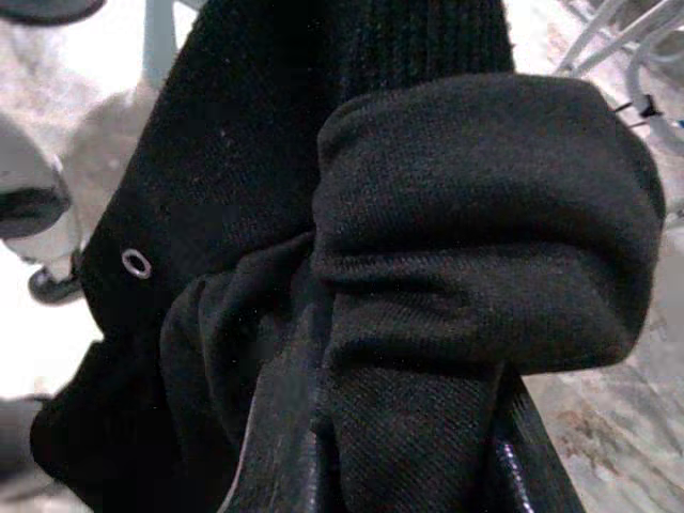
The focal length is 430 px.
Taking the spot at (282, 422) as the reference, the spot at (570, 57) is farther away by seventy-eight centimetres.
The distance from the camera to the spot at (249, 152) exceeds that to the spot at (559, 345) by three centimetres.
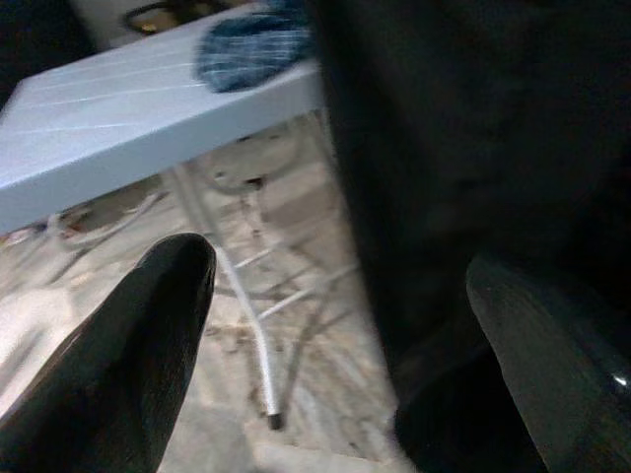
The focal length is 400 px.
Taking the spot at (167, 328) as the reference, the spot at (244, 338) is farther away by one hundred six centimetres.
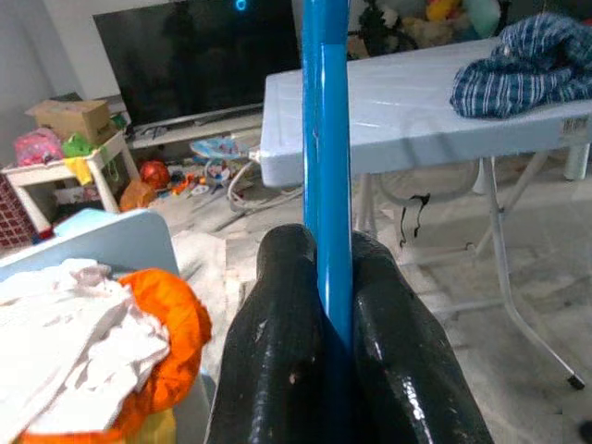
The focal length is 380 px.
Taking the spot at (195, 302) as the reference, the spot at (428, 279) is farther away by eighty-two centimetres.
